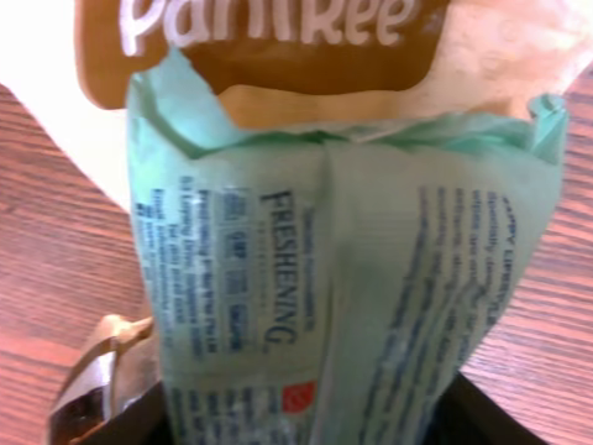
distance camera the spot at pixel (253, 381)
Answer in cm.
6 cm
How far back from the lens is the spot at pixel (92, 205) in cm?
15 cm
How much is the distance from the spot at pixel (489, 245) to the spot at pixel (253, 381) in cm?
4 cm
Let me know the depth of the spot at pixel (466, 314). Answer in cm.
6 cm
Is the spot at pixel (468, 233) more in the foreground than the spot at pixel (497, 85)?
yep
What's the depth of the spot at pixel (489, 245) in this frame in cm?
6 cm
